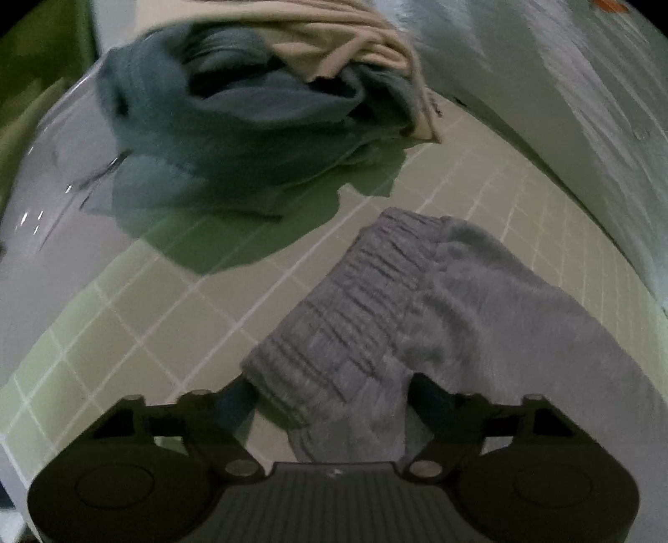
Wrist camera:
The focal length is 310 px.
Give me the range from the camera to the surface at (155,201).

193 mm.

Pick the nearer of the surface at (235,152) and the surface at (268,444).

The surface at (268,444).

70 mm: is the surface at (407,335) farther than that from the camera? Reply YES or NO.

YES.

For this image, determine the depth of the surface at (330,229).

217 mm.

